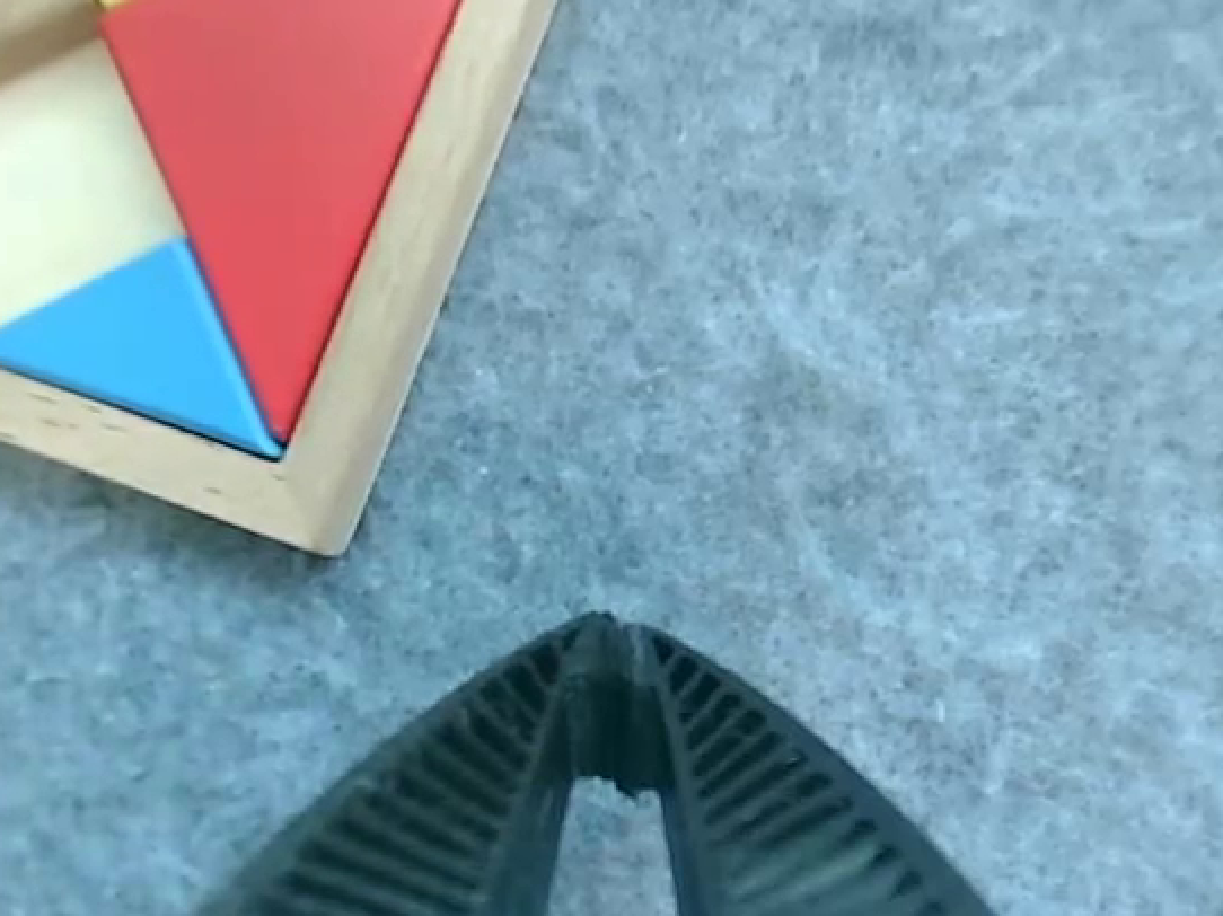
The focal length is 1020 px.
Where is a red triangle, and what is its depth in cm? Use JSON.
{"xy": [278, 66], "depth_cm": 14.0}
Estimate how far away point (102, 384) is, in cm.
13.5
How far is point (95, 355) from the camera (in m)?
0.136
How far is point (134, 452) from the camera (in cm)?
13.4
